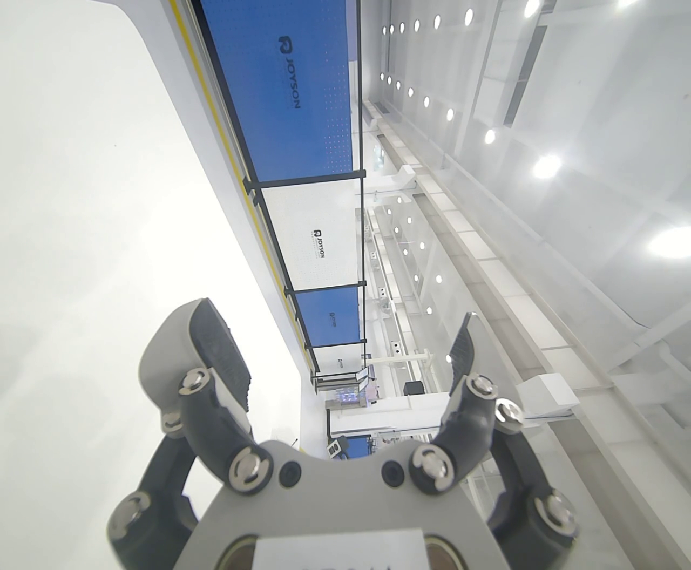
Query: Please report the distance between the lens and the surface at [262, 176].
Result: The surface at [262, 176] sits about 5.9 ft away.
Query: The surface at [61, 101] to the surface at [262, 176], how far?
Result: 6.0 ft or so.
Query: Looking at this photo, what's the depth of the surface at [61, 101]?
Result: It's about 0.6 ft away.
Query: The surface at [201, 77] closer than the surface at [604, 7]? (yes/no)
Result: yes
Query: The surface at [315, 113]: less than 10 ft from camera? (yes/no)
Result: yes
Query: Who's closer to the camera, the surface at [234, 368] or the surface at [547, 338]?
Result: The nearer one is the surface at [234, 368].
